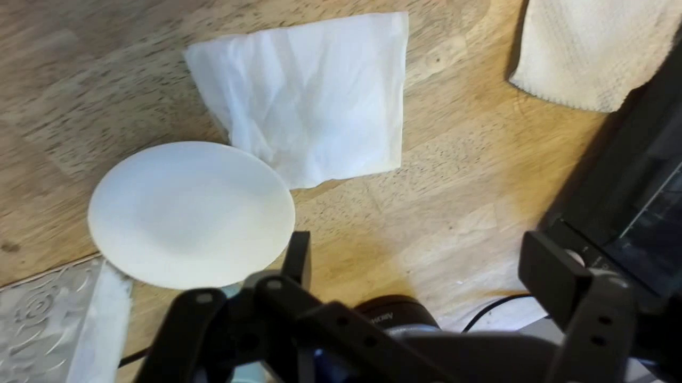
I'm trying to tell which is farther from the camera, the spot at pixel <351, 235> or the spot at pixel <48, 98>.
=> the spot at pixel <351, 235>
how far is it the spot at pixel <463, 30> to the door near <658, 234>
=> 290 millimeters
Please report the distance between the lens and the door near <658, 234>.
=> 395 millimeters
